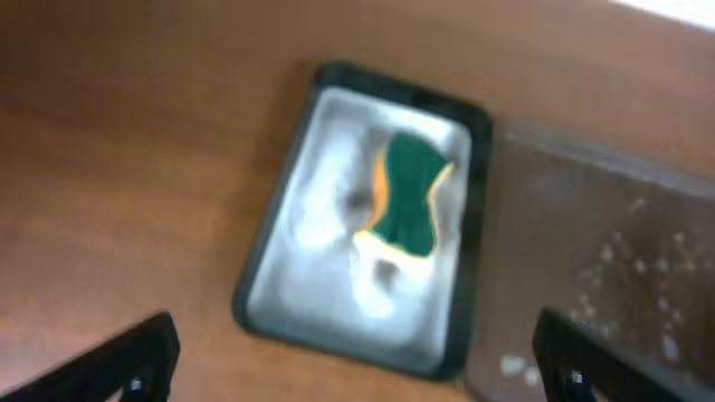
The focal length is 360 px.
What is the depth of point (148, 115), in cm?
35.0
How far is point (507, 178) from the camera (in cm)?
39.2
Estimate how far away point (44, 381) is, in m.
0.061
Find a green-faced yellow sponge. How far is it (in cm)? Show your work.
Pixel: (410, 172)
Edge pixels: (390, 261), (422, 142)
Size in the image = sqrt((422 - 390)^2 + (261 - 142)^2) = 123 px
True size: about 11.9 cm
Depth = focal length * true size / size in the image = 360 * 11.9 / 123 = 34.8 cm
